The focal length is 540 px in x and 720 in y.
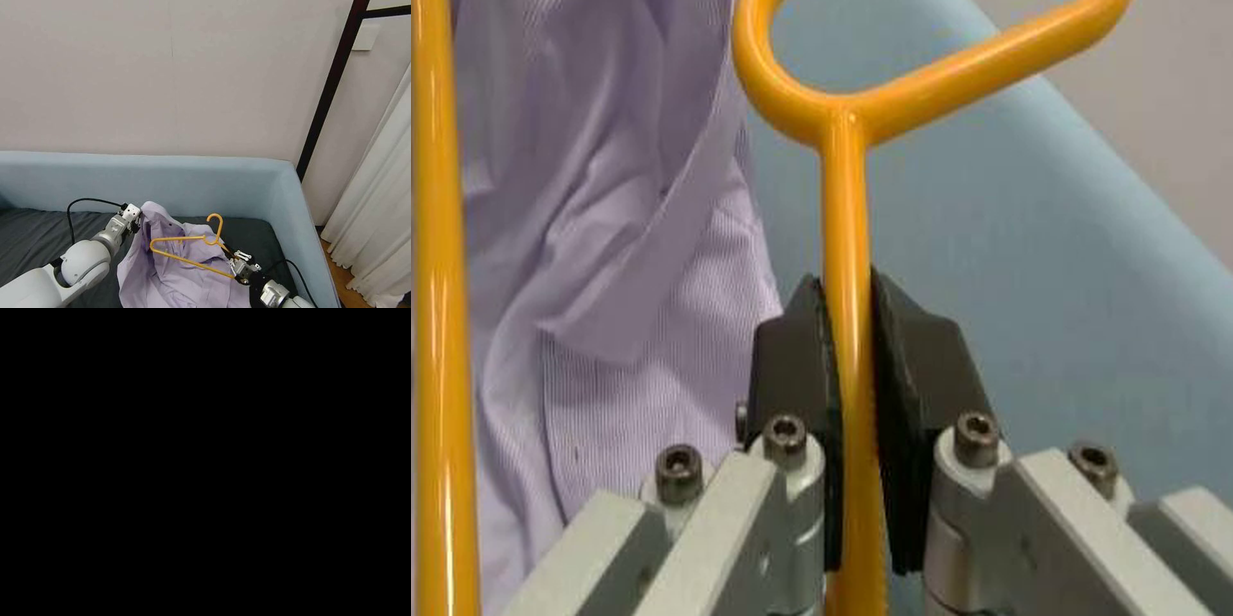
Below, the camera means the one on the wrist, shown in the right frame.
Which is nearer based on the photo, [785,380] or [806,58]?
[785,380]

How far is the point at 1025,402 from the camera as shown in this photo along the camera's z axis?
524 mm

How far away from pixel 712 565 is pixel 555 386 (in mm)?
289

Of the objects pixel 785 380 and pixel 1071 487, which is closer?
pixel 1071 487

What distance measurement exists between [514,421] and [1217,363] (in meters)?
0.533

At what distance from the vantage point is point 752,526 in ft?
0.228

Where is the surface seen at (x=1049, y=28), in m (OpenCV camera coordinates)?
(0.059, -0.055, 0.145)

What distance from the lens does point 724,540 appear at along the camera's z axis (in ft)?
0.219

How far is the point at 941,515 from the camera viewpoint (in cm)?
8.8

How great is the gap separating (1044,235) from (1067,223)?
0.070 ft

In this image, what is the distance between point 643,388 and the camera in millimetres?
329

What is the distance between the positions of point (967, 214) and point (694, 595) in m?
0.535

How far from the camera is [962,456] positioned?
8.7 cm

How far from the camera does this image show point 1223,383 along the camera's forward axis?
460 millimetres

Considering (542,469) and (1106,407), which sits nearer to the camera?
(542,469)

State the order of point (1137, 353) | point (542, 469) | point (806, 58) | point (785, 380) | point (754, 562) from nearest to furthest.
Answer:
point (754, 562) → point (785, 380) → point (542, 469) → point (1137, 353) → point (806, 58)

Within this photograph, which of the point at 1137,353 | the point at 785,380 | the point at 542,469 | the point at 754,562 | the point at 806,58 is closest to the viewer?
the point at 754,562

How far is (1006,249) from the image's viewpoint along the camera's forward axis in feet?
1.777

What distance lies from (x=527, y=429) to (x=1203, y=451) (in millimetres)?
512

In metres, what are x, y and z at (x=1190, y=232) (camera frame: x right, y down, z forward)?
(0.348, -0.053, 0.526)

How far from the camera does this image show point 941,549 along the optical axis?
89 mm

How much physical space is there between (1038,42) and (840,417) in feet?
0.319

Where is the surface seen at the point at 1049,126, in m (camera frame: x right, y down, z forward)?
(0.223, -0.135, 0.544)
